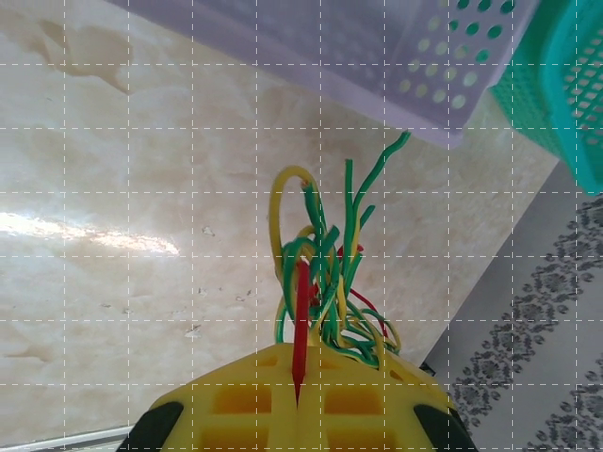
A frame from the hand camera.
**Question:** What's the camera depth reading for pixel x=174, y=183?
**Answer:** 23.6 cm

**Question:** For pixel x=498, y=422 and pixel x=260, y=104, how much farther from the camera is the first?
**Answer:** 35.9 cm

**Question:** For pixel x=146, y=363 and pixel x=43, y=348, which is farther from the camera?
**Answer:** pixel x=146, y=363

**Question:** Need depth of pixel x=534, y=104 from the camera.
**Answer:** 28.9 cm

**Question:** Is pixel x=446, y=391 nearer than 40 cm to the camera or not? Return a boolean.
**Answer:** false

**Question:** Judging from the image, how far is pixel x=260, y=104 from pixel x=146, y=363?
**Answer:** 22.1 cm

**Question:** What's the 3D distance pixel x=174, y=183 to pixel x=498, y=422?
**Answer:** 64.9 cm

